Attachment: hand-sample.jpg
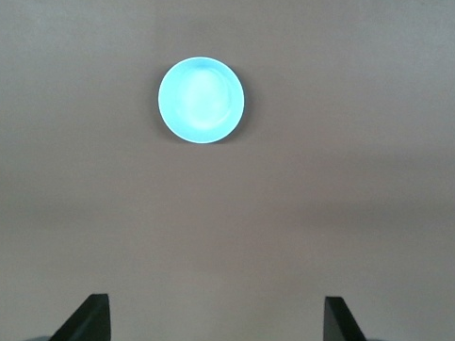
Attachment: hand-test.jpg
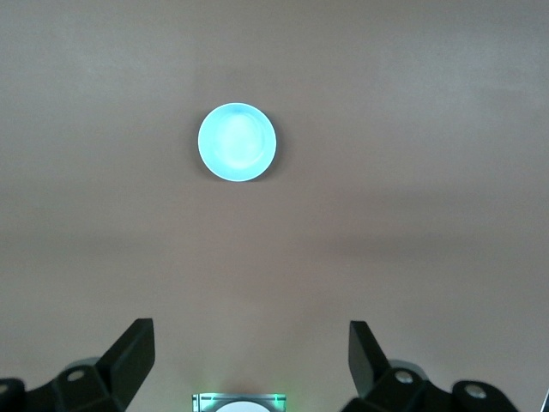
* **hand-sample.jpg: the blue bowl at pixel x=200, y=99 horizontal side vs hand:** Left.
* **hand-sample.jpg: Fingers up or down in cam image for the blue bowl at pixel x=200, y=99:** Up.
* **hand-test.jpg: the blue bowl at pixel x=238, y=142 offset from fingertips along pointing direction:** 406 millimetres.
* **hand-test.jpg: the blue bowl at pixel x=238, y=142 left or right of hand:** Left.
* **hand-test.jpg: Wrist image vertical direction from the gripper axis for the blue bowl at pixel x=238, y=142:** Up.
